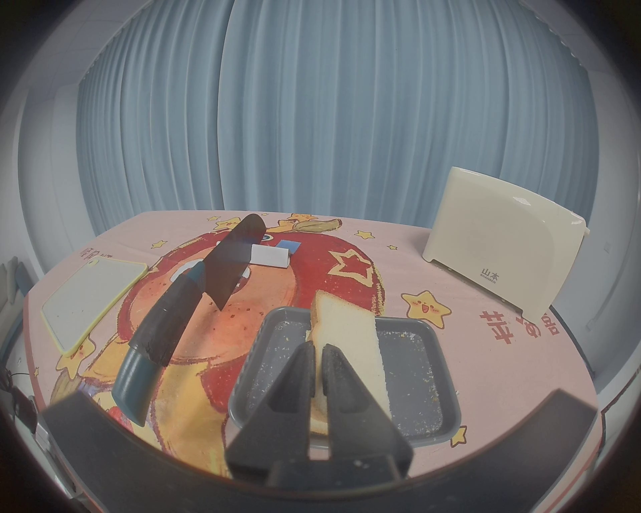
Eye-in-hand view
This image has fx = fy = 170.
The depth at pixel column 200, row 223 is 37cm.
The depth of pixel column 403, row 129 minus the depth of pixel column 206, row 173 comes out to -20cm.
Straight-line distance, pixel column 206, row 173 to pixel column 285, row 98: 63cm.
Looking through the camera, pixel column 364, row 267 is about 25cm away.
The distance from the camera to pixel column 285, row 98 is 66cm.
